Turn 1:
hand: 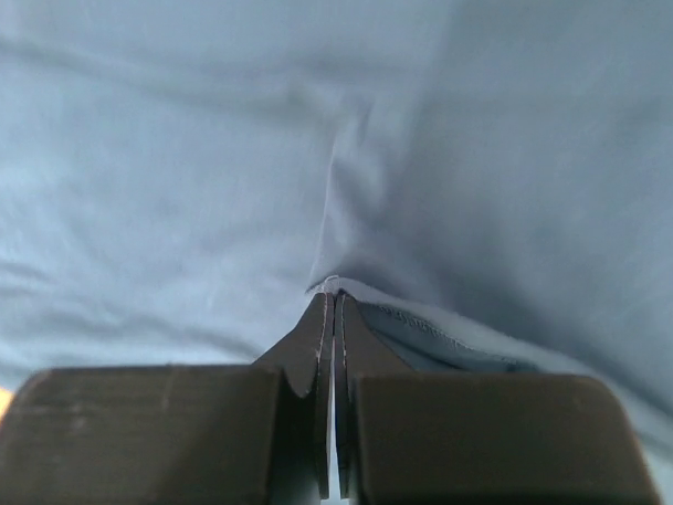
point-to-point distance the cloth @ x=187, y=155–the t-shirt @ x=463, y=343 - 0.15 meters
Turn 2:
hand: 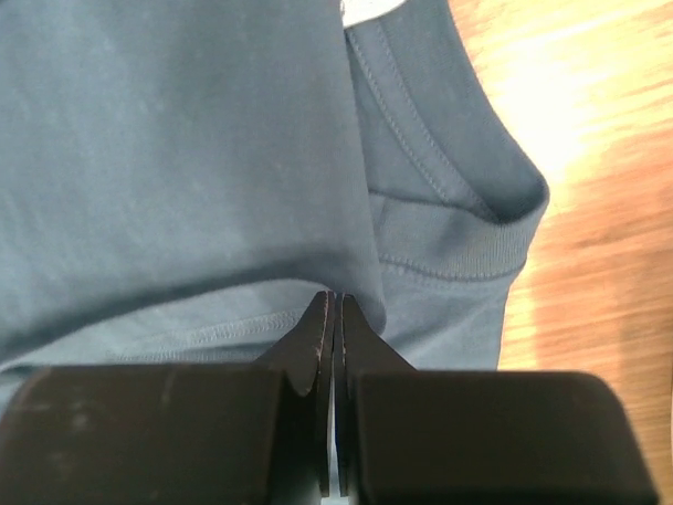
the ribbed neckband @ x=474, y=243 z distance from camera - 0.15 meters
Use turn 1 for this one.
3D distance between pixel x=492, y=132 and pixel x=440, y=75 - 0.03 meters
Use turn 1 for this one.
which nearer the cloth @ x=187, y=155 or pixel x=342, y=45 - Pixel x=342, y=45
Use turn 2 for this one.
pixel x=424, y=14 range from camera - 0.13 meters
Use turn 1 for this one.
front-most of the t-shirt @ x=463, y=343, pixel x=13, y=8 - The t-shirt @ x=463, y=343
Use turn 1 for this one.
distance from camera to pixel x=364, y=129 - 0.17 meters
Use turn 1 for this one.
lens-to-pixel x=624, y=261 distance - 0.15 meters
